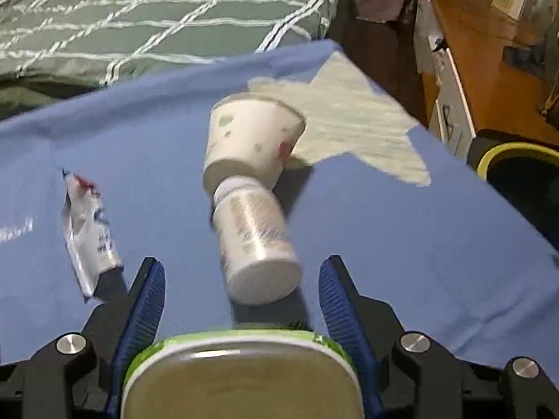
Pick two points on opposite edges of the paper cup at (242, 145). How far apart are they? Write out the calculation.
Actual size ~ 6.4 cm
Edge pixels: (207, 141), (290, 152)
Apparent size = sqrt((290 - 207)**2 + (152 - 141)**2) = 84 px
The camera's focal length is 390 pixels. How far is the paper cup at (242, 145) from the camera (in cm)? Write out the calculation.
Distance = focal length * actual size / apparent size = 390 * 6.4 / 84 = 29.7 cm
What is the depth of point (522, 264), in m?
0.243
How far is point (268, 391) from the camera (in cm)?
7.1
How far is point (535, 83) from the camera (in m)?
0.824
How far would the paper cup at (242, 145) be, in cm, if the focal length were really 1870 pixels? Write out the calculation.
Distance = focal length * actual size / apparent size = 1870 * 6.4 / 84 = 142.5 cm
